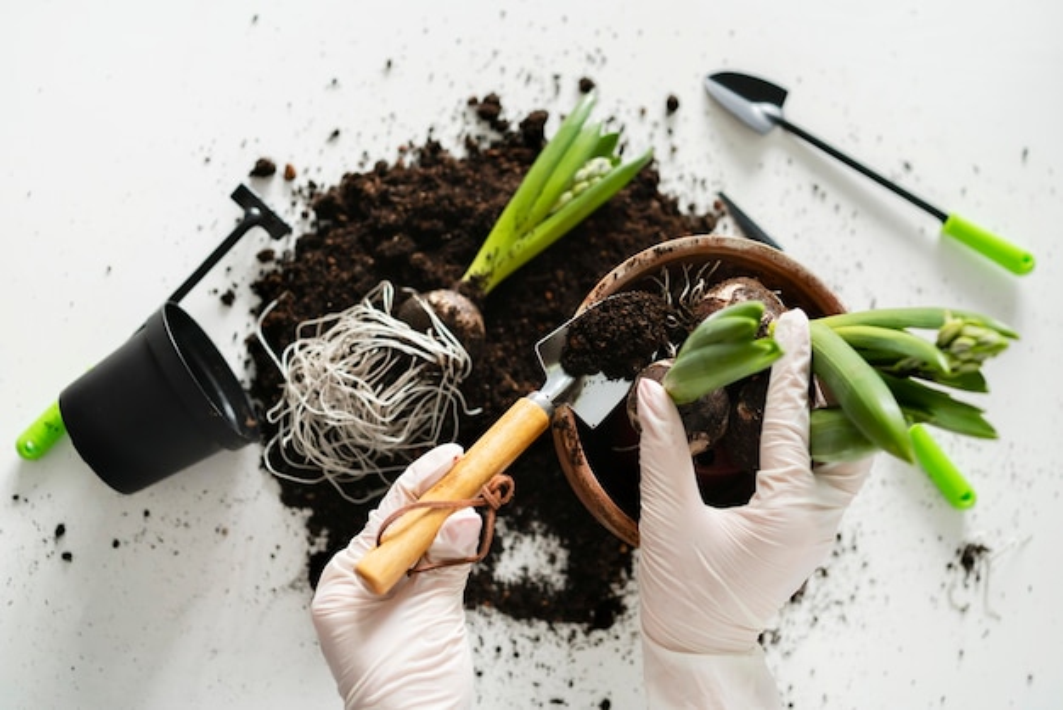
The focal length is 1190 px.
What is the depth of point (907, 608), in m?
0.837
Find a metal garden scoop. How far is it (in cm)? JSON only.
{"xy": [770, 116], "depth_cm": 85.0}
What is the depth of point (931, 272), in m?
0.861
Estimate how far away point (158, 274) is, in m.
0.825
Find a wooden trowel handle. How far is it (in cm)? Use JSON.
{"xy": [452, 490], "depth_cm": 67.3}
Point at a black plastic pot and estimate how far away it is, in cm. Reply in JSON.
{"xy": [157, 405], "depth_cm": 73.4}
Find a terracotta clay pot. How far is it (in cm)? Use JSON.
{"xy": [613, 435], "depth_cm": 76.6}
